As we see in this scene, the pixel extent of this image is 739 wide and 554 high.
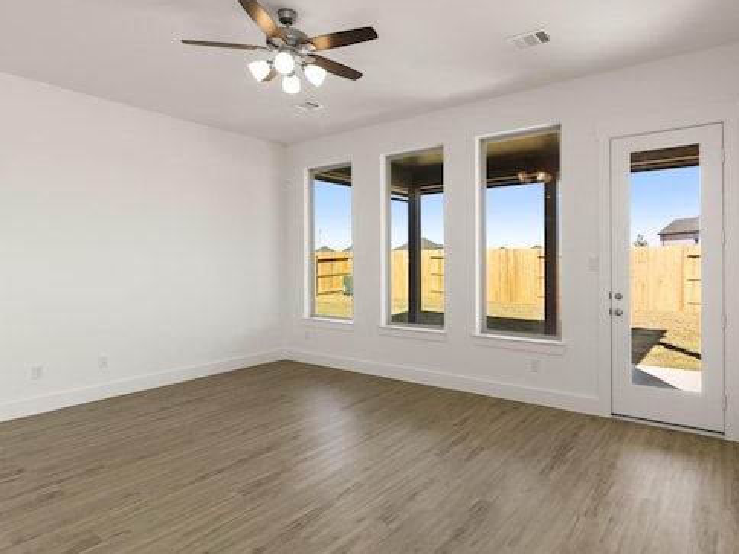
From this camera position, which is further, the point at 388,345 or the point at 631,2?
the point at 388,345

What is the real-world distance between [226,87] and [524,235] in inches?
129

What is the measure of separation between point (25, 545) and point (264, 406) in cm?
222

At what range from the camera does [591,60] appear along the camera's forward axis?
363cm

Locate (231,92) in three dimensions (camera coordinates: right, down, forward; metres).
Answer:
(-1.33, -1.79, 4.57)

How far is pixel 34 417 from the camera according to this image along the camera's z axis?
172 inches

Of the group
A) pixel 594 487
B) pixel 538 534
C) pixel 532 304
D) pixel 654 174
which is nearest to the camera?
pixel 538 534

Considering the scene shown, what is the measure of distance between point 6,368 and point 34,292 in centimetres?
69

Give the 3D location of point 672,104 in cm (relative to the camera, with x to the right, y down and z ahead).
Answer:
(244, -139, 352)

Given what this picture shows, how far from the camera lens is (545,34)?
3.24 metres

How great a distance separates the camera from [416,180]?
5.68 metres

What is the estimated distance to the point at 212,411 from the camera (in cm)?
442

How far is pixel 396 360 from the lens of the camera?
543cm

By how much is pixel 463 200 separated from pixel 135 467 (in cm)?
368

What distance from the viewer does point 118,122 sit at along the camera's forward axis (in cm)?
498

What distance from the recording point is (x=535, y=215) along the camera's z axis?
467 cm

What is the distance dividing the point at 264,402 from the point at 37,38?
348 centimetres

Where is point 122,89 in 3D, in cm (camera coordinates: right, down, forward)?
(-233, -179, 456)

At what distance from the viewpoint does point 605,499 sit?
101 inches

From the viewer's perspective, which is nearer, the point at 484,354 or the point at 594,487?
the point at 594,487

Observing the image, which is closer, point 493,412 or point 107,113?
point 493,412

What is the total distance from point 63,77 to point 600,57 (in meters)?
4.63

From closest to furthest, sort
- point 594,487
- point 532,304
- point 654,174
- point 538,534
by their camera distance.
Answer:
point 538,534
point 594,487
point 654,174
point 532,304
